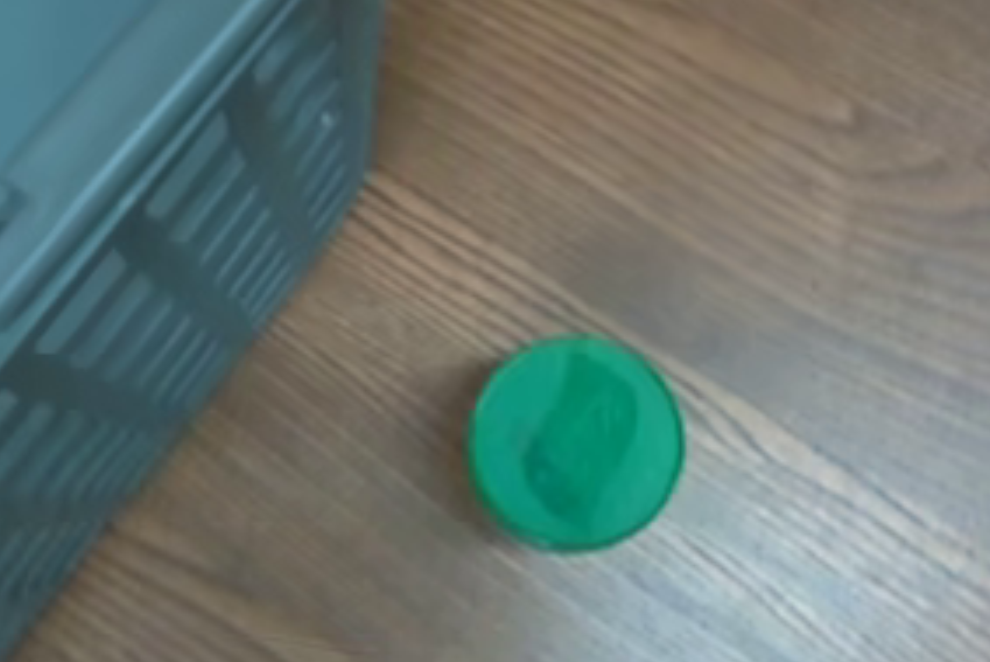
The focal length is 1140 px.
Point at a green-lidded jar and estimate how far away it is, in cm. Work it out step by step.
Position in the image: (578, 418)
Endpoints: (470, 444), (683, 444)
Span in the image = 683 − 470 = 213 px
Actual span ≈ 6.5 cm
Distance from the camera = focal length × actual span ÷ span in the image = 1140 × 6.5 ÷ 213 = 34.8 cm
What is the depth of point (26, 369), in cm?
23.1
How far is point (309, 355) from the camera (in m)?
0.444
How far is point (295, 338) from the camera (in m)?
0.446
